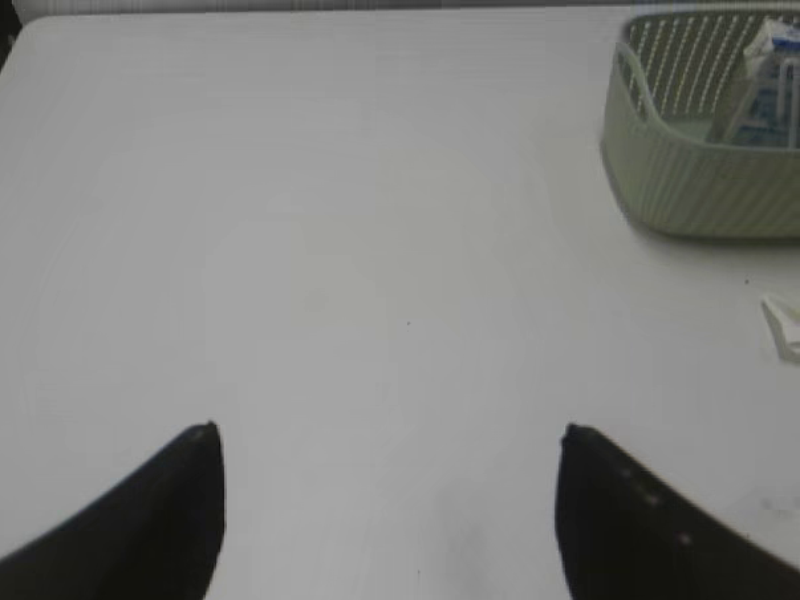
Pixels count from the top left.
The lateral offset of the basket at 694,186 from the gripper fingertips is 202 mm to the right.
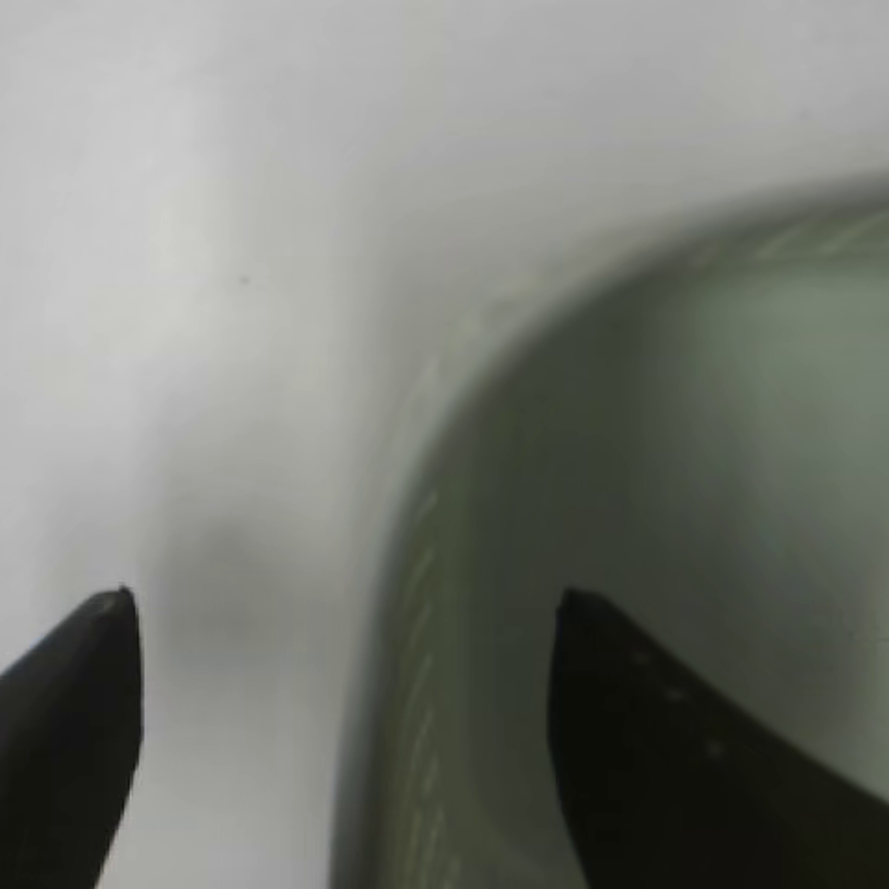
The lateral offset of the basket at 623,502 from the gripper fingertips is 50 mm to the right.
